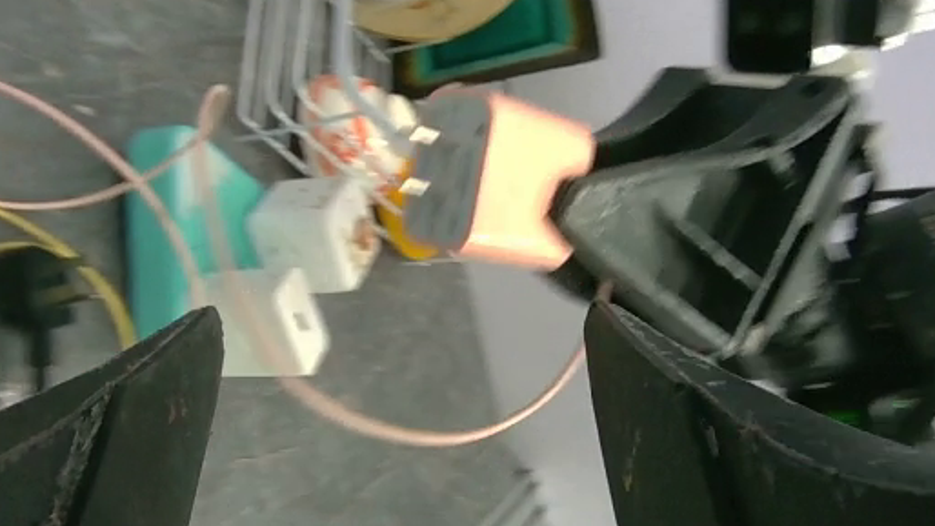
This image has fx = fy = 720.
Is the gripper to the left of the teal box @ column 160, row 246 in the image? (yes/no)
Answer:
no
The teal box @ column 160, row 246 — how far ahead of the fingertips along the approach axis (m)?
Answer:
about 0.150 m
